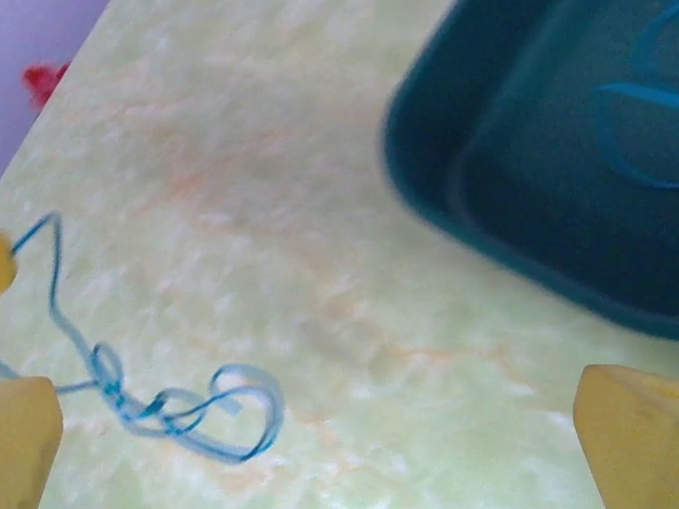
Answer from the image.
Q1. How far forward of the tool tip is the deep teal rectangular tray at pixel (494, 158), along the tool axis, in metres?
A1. 0.179 m

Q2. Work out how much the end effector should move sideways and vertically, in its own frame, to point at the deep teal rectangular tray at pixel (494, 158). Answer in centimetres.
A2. 9.4 cm to the right, then 2.3 cm down

